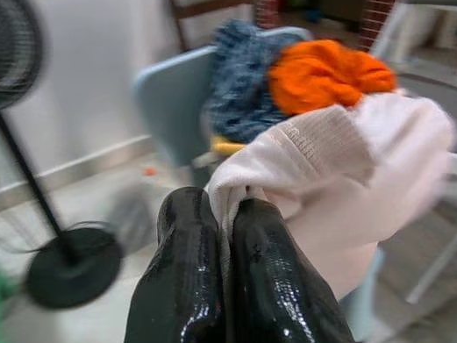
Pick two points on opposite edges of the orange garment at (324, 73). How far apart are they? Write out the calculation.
True size ≈ 15.3 cm
Opposite edges: (269, 82), (385, 65)
Size in pixels = √((385 − 269)² + (82 − 65)²) = 117 px
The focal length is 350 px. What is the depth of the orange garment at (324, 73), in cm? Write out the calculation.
Distance from the camera = focal length × true size / size in pixels = 350 × 15.3 / 117 = 45.8 cm
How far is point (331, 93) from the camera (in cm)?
44.7
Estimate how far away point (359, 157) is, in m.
0.087
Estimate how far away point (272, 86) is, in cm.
50.3
